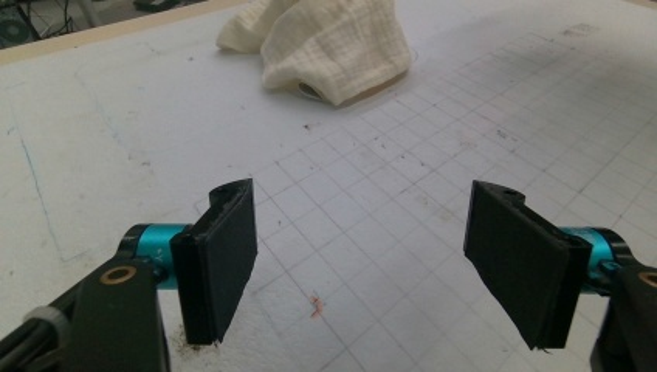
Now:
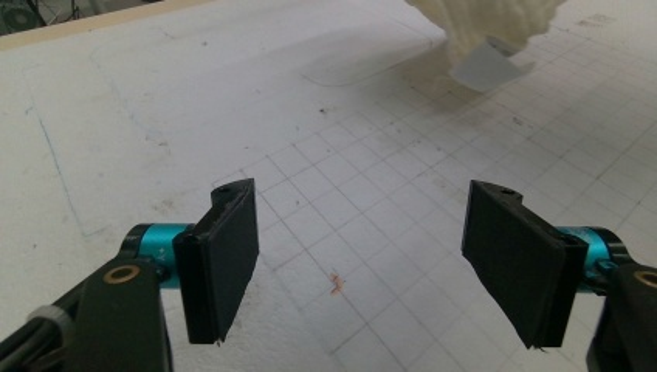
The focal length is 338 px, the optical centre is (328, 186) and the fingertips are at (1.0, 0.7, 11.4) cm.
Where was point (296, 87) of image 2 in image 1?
[281, 103]
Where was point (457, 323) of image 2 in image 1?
[437, 345]
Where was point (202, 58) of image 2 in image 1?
[187, 73]
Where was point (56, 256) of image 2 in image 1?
[33, 283]
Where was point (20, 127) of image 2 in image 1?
[2, 148]
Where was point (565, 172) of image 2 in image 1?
[548, 185]
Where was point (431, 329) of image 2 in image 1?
[411, 352]
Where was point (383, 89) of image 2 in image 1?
[368, 103]
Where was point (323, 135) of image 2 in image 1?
[306, 152]
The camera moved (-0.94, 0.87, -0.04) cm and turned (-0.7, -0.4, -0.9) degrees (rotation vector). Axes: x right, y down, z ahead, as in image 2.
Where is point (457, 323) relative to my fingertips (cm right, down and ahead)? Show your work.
In image 1: (437, 345)
Lens distortion: small
Without the rotation = (437, 345) rotated by (0.7, 0.4, 0.9) degrees = (437, 342)
Disparity in x = 437 − 457 = -20 px
Pixels from centre = 437 − 328 = 109 px
Depth = (focal length × move right − pixels from centre × move ahead) ÷ disparity = (338 × (-0.94) − 109 × (-0.04)) ÷ (-20) = (-317.72 − (-4.36)) ÷ (-20) = -313.36 ÷ (-20) = 15.7 cm
Right of the camera = (x − centre x) × depth ÷ focal length = (457 − 328) × 15.7 ÷ 338 = 6.0 cm
Down from the camera = (y − centre y) × depth ÷ focal length = (323 − 186) × 15.7 ÷ 338 = 6.4 cm
Offset = (right, down, depth) − fingertips = (6.0, 6.4, 15.7) − (1.0, 0.7, 11.4) = (5.0, 5.7, 4.3) cm
Between the fingers? no
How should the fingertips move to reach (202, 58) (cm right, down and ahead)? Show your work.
In image 1: (187, 73)
Lens distortion: small
Without the rotation = (187, 73) rotated by (0.7, 0.4, 0.9) degrees = (191, 67)
Disparity in x = 191 − 202 = -11 px
Pixels from centre = 191 − 328 = -137 px
Depth = (focal length × move right − pixels from centre × move ahead) ÷ disparity = (338 × (-0.94) − (-137) × (-0.04)) ÷ (-11) = (-317.72 − 5.48) ÷ (-11) = -323.2 ÷ (-11) = 29.4 cm
Right of the camera ≈ -11.1 cm
Down from the camera ≈ -11.2 cm
Offset = (right, down, depth) − fingertips = (-11.1, -11.2, 29.4) − (1.0, 0.7, 11.4) = (-12.1, -11.9, 18.0) cm
Between the fingers? no
